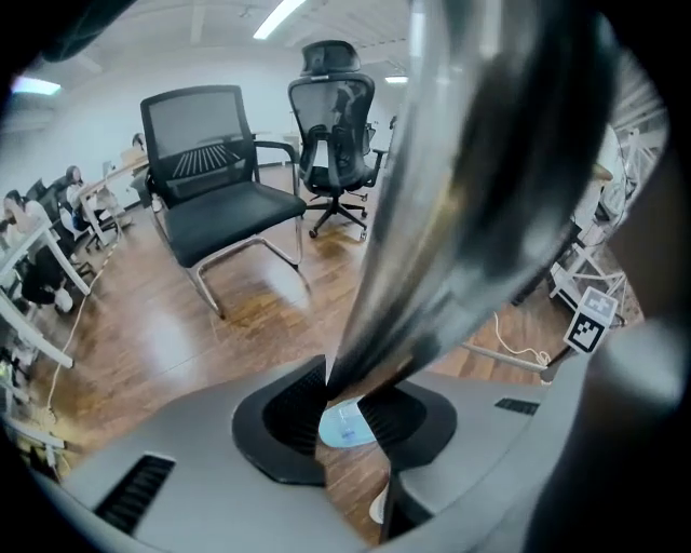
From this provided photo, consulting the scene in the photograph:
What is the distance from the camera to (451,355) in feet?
2.106

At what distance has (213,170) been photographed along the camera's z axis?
58.2 cm

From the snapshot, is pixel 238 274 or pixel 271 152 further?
pixel 271 152

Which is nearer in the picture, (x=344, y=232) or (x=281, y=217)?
(x=281, y=217)

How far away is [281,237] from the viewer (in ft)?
3.870

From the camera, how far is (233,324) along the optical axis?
25.64 inches

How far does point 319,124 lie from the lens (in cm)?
80.0

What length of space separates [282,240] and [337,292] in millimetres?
612

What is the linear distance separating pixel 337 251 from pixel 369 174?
58.8 centimetres

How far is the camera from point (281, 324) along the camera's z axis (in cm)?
69.0

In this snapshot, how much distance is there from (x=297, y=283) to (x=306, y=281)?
0.050 meters

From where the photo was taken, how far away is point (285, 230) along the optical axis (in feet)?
4.108

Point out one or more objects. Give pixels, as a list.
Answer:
- handle (455, 162)

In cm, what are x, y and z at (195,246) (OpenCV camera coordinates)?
(-41.8, -7.2, 36.8)

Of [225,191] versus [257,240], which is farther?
[257,240]

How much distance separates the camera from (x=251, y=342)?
1.995ft

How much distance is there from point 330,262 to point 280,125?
10.997 ft

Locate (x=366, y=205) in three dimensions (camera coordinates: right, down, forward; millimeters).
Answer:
(280, -780, 1823)
